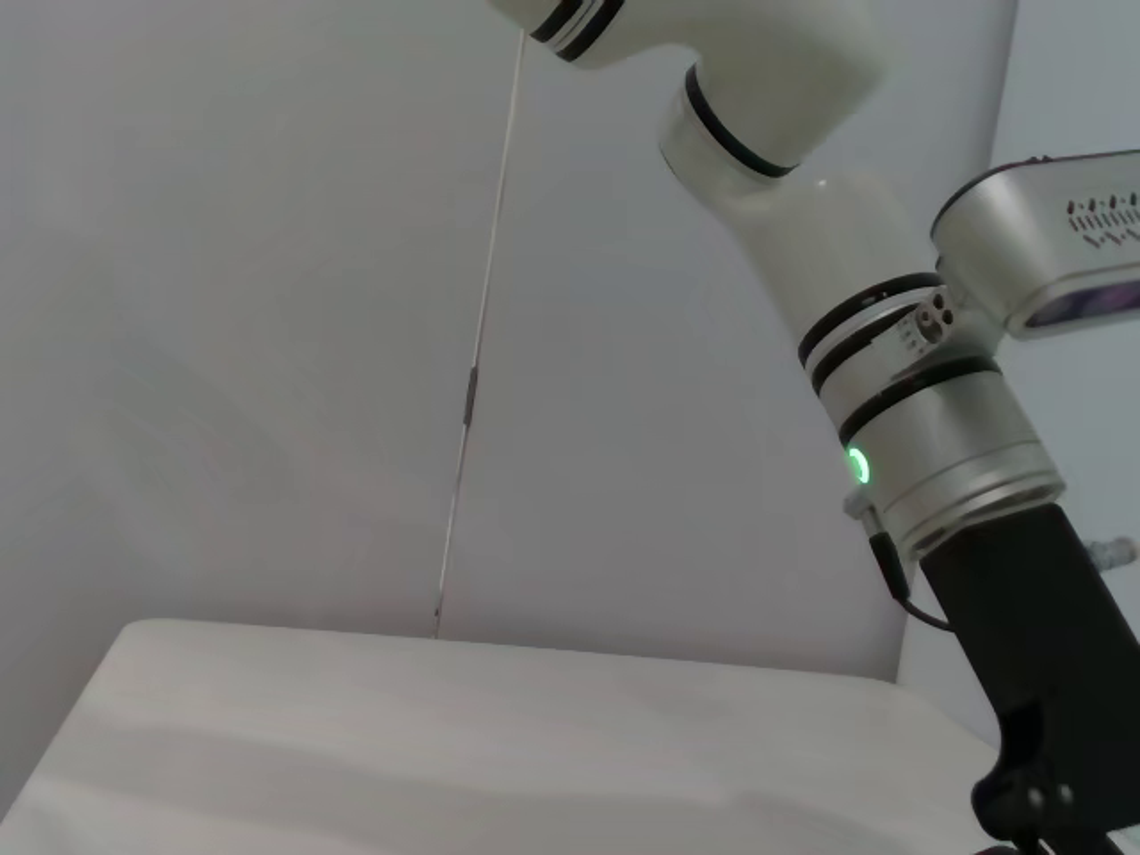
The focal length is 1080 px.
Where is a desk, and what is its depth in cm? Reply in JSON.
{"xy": [447, 749], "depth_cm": 60.0}
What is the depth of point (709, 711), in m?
0.714
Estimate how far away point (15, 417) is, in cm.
66.2
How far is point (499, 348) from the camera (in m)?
0.739
